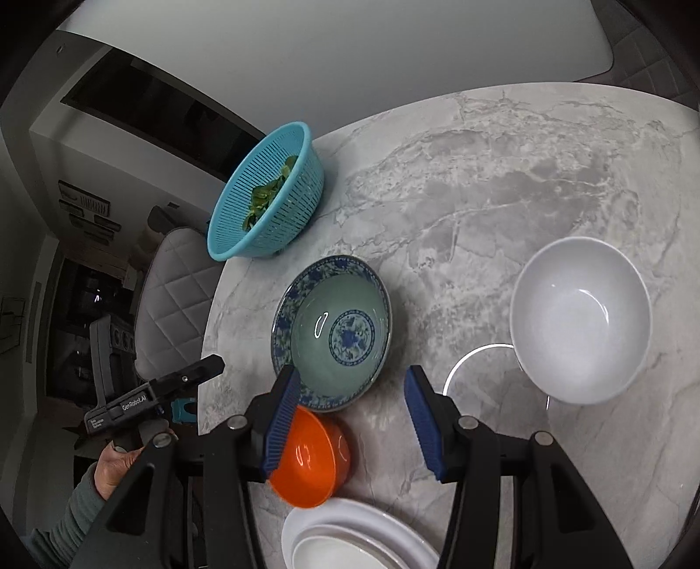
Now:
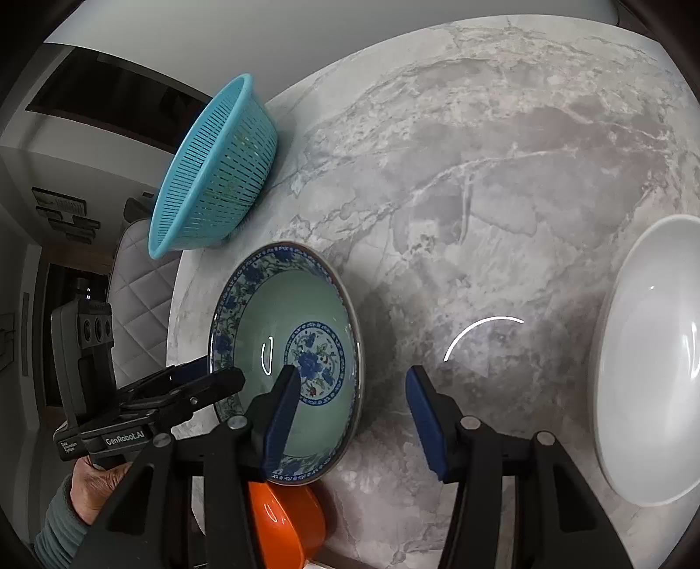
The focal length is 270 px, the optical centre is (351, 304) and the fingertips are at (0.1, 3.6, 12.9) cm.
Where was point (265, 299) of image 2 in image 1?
[321, 293]
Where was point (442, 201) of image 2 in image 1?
[440, 236]
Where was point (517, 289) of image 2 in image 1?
[481, 288]
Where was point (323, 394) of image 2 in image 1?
[358, 357]
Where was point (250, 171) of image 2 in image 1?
[307, 203]
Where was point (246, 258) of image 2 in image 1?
[311, 264]
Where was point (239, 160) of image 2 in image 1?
[301, 194]
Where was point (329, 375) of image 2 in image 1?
[363, 343]
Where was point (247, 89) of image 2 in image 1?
[308, 140]
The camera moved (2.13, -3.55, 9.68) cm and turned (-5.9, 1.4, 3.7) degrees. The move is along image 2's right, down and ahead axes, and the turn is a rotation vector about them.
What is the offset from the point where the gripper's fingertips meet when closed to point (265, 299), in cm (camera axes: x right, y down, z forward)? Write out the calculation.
Match in image 1: (321, 293)
Lens distortion: too large to triangulate
Depth ≈ 19.3 cm
Right of the camera ≈ -6.4 cm
Down from the camera ≈ -0.4 cm
Offset = (right, down, depth) − fingertips = (-6.4, -0.4, 19.3) − (0.1, 3.6, 12.9) = (-6.5, -4.0, 6.4) cm
Would closing now pinch that exact spot? no
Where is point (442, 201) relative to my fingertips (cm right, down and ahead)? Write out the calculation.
Match in image 1: (440, 236)
Lens distortion: small
With the camera's turn undone = (440, 236) rotated by (5.9, -1.4, -3.7) degrees = (430, 201)
Parallax in x = 430 − 442 = -12 px
Pixels from centre = 430 − 351 = 79 px
Depth = (focal length × move right − pixels from centre × move ahead) / parallax = (270 × 2.13 − 79 × 9.68) / (-12) = (575.1 − 764.72) / (-12) = -189.62 / (-12) = 15.8 cm
Right of the camera ≈ 5.9 cm
Down from the camera ≈ -6.7 cm
Offset = (right, down, depth) − fingertips = (5.9, -6.7, 15.8) − (0.1, 3.6, 12.9) = (5.8, -10.3, 2.9) cm
Would closing now pinch that exact spot? no
